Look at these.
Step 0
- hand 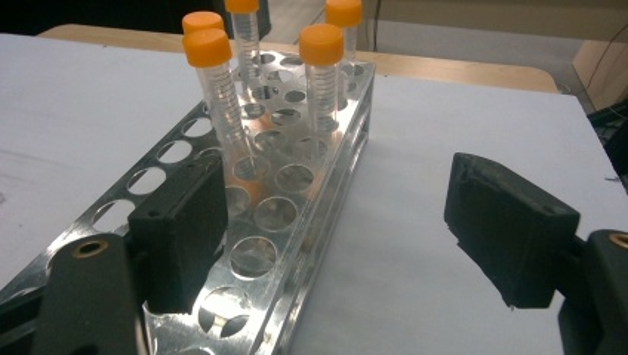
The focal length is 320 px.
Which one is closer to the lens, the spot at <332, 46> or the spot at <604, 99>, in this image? the spot at <332, 46>
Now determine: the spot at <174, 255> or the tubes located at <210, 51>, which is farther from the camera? the tubes located at <210, 51>
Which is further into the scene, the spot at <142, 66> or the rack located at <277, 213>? the spot at <142, 66>
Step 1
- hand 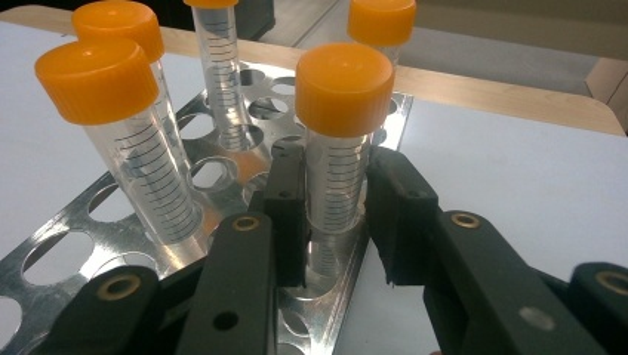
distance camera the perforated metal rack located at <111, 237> 4.0 inches
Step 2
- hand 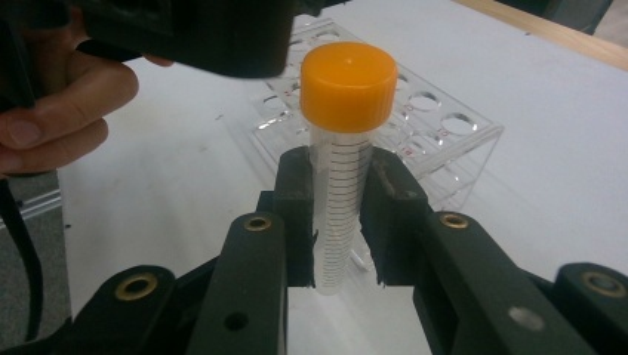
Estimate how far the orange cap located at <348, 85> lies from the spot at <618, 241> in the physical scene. 9.1 inches
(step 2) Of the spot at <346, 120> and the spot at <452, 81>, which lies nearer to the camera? the spot at <346, 120>
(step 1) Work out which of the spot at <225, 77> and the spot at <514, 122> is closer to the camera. the spot at <225, 77>
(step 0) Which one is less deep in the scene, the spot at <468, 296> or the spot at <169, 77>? the spot at <468, 296>
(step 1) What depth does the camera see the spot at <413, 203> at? 2.9 inches
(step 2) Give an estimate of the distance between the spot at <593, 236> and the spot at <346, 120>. 8.6 inches
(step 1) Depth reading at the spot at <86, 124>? 2.7 inches
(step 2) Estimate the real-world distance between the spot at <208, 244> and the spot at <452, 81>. 10.5 inches
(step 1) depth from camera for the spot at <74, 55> 2.6 inches
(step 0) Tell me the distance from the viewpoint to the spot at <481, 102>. 13.2 inches
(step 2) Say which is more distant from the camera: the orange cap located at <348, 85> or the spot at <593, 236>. the spot at <593, 236>
